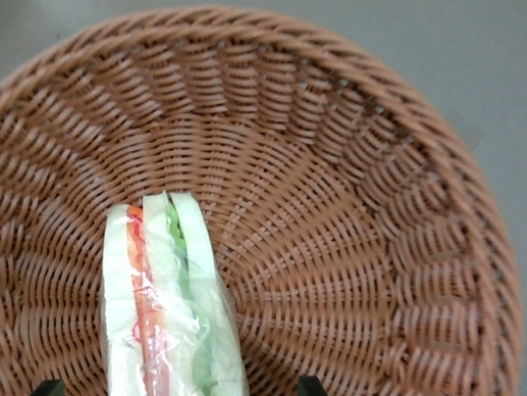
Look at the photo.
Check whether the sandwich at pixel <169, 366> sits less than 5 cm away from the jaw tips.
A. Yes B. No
A.
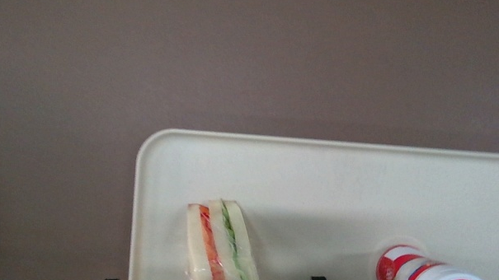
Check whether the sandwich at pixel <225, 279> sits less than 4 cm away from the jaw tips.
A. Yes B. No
B.
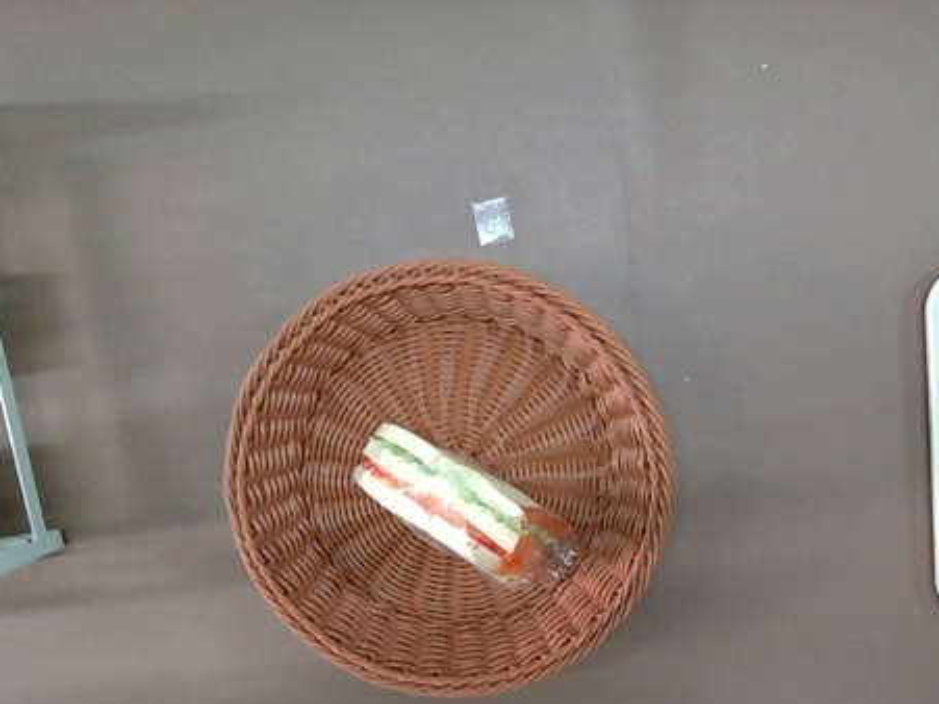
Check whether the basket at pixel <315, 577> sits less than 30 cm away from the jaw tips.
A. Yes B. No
B.
